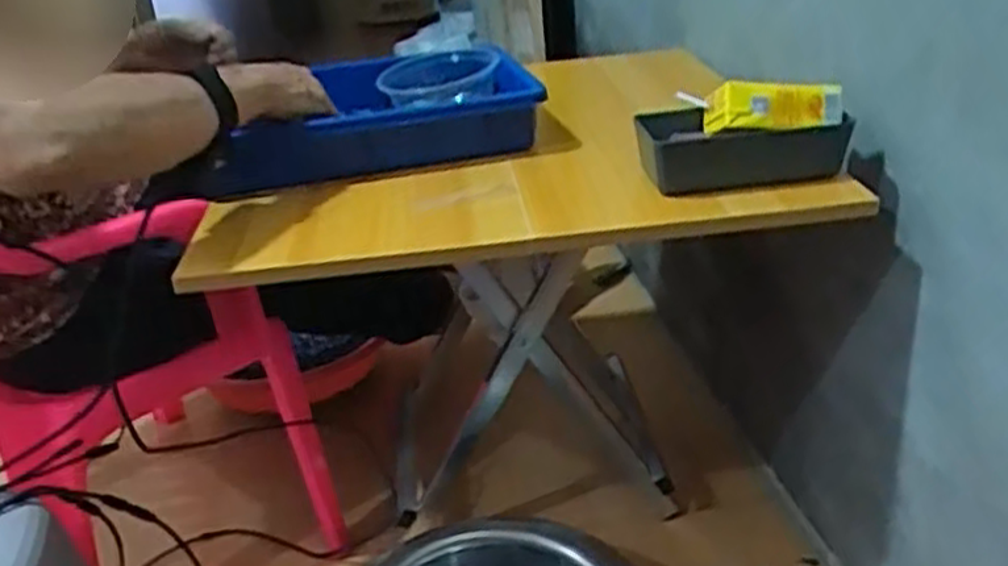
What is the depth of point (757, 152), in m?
0.779
